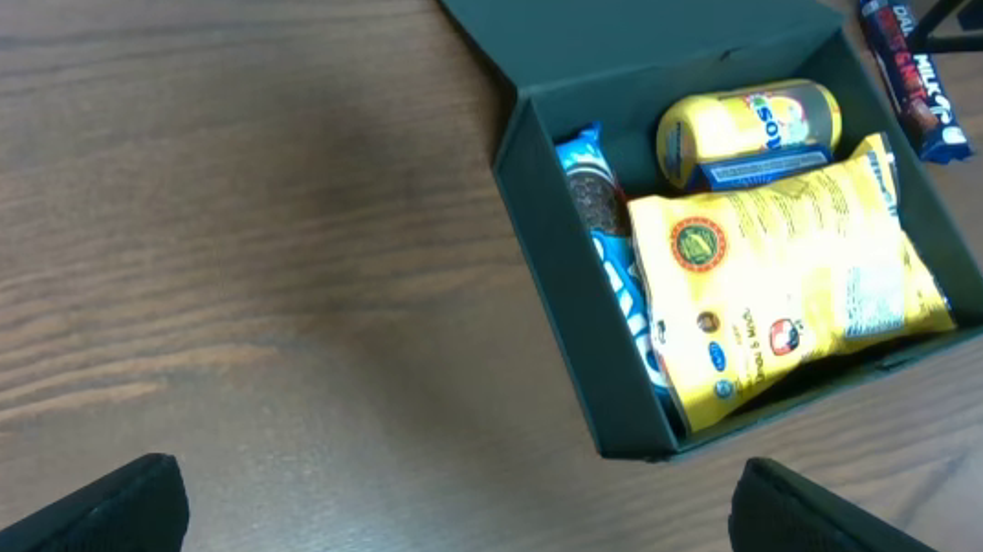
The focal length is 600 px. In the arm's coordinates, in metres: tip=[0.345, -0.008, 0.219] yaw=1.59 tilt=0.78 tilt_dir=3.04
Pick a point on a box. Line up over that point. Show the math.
Box: pixel (618, 28)
Where the gripper would land: (397, 476)
Offset right in the image ≈ 0.111 m
Offset up in the image ≈ 0.239 m
Image right, in the arm's axes = (cos(yaw), sin(yaw)) = (cos(1.59), sin(1.59)) = (-0.019, 1.000)
Image up, in the arm's axes = (-sin(yaw), cos(yaw)) = (-1.000, -0.019)
Move = offset right × image right + offset up × image up = 0.111 × (-0.019, 1.000) + 0.239 × (-1.000, -0.019) = (-0.241, 0.106) m
New position = tip + move = (0.345, -0.008) + (-0.241, 0.106) = (0.104, 0.098) m
Length of the move = √((-0.241)² + 0.106²) = 0.263 m
Lined up before the move (within 0.02 m)? 0.263 ≥ 0.02, so no
